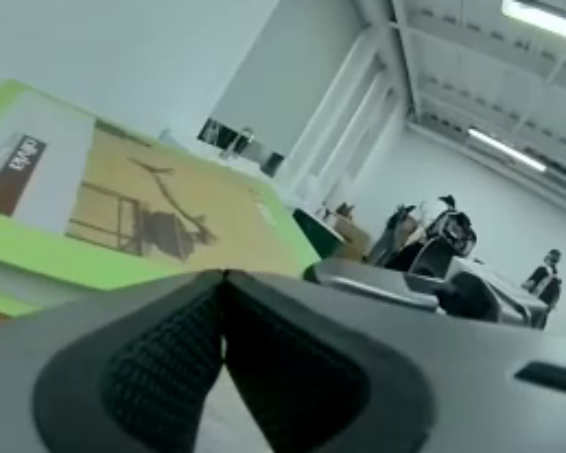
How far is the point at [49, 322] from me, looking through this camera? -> Depth: 0.07 metres.
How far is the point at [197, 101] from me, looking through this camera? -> Depth: 1.57 metres.
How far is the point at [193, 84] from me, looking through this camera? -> Depth: 1.47 metres.
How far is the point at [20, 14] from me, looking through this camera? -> Depth: 0.70 metres.
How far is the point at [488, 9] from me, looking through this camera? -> Depth: 2.06 metres.
